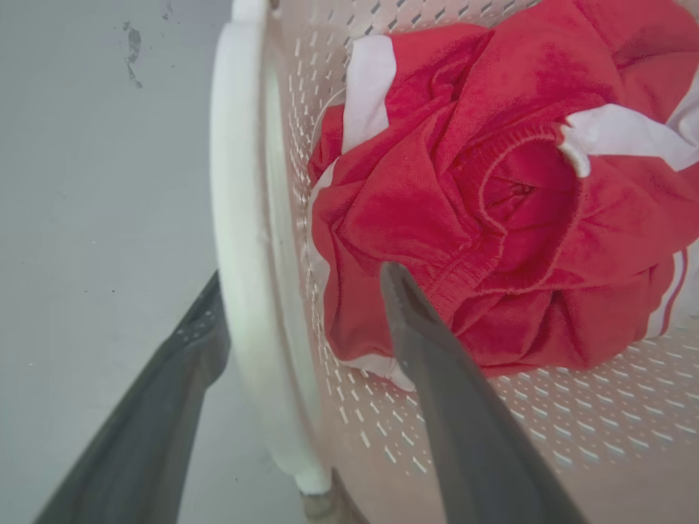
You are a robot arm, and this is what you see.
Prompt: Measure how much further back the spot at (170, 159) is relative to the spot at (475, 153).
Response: ~3.5 centimetres

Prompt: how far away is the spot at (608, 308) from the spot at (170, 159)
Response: ~27.8 centimetres

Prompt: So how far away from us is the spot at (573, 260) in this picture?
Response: ~19.8 centimetres

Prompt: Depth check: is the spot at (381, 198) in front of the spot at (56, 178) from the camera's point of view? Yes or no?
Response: yes

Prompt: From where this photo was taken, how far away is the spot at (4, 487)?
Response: ~22.2 centimetres

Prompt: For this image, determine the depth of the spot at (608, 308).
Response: ~21.1 centimetres

